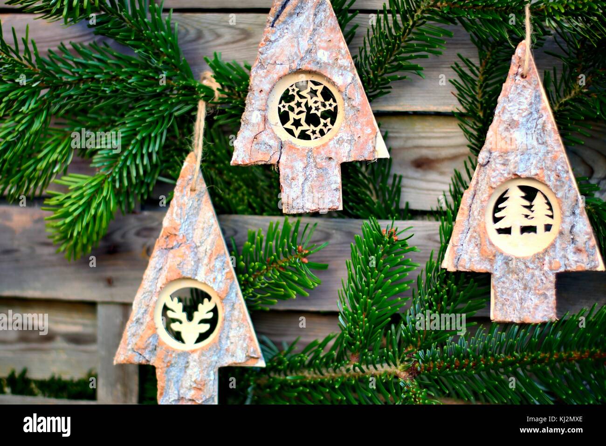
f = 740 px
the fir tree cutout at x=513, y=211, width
0.017m
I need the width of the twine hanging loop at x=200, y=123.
0.004m
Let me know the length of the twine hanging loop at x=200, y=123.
0.067m
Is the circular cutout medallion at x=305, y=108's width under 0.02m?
no
